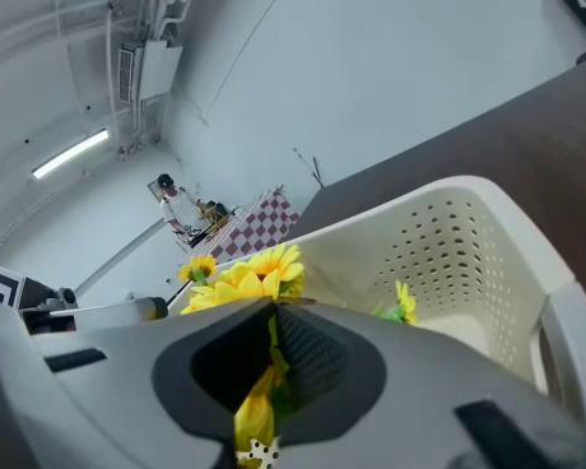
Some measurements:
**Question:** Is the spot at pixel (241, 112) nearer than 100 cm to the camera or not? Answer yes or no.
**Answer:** No.

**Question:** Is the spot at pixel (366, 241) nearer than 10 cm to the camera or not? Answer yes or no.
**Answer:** No.

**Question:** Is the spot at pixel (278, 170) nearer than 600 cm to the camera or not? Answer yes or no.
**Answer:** Yes.

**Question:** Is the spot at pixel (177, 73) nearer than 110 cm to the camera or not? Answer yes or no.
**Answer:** No.

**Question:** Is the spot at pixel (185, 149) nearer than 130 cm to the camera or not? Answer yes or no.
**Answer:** No.

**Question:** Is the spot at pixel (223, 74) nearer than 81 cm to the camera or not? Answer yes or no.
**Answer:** No.

